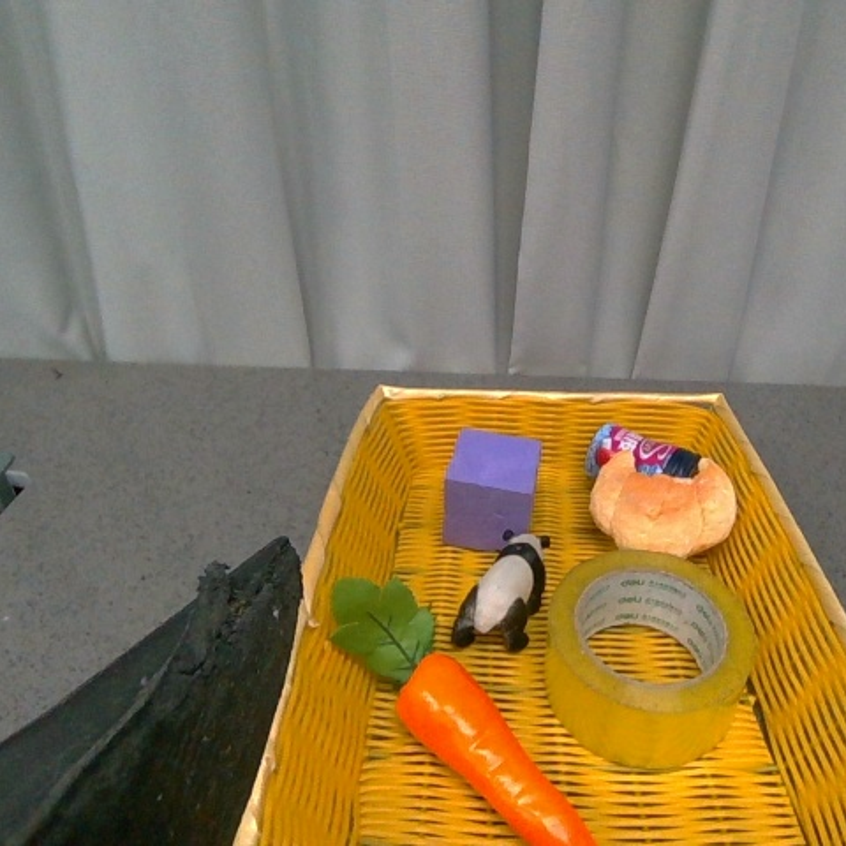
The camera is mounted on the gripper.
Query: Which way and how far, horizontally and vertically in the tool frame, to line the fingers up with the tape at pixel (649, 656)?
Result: You'd move 2.7 inches right and 10.4 inches down.
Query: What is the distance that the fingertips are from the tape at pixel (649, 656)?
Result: Around 13.9 inches to the tape at pixel (649, 656).
